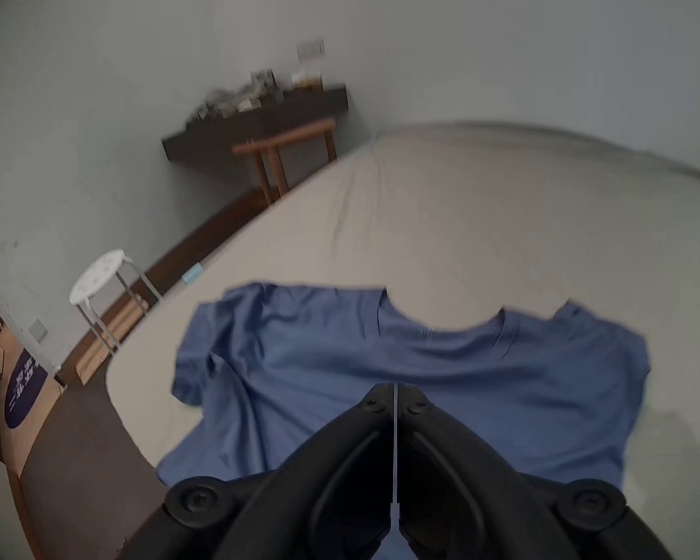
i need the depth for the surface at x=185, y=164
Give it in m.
1.531
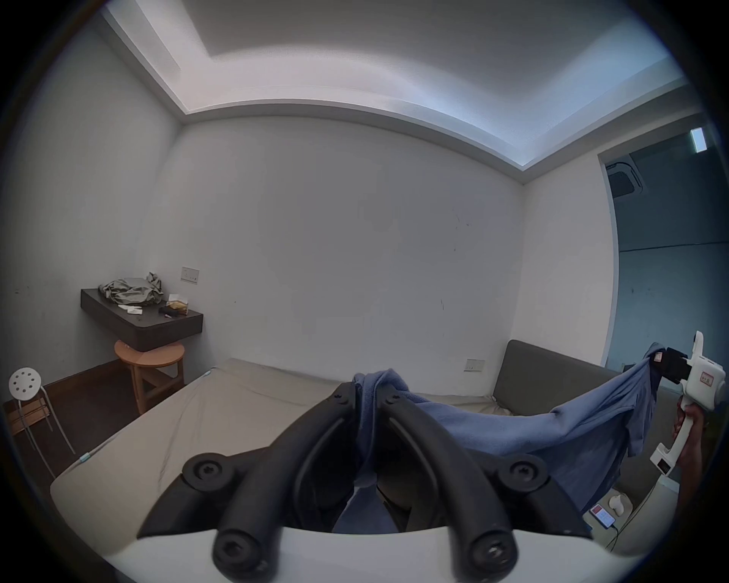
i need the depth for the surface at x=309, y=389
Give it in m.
1.161
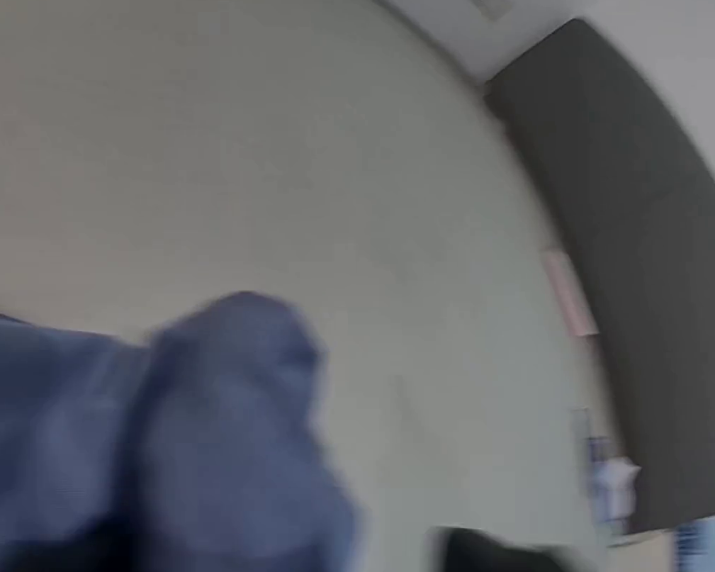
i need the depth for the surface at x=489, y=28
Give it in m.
1.214
